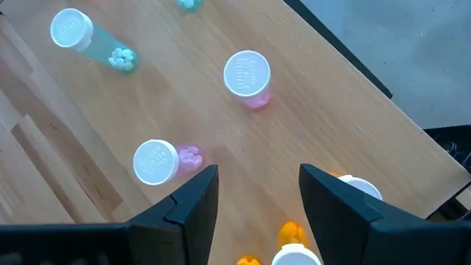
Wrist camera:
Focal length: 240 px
Would shifting the white-capped pink bottle at (247, 73) to the left, in the camera's view, reduce its clearance from the white cap at (156, 154)?
Answer: Yes.
If the photo is rotated 180 degrees, on which side of the white-capped pink bottle at (247, 73) does the white cap at (156, 154) appear, right or left?
Answer: Right.
If the picture were mirrored top-to-bottom, would the white cap at (156, 154) then sit nearer the bottom edge than the white-capped pink bottle at (247, 73)?
Answer: No.
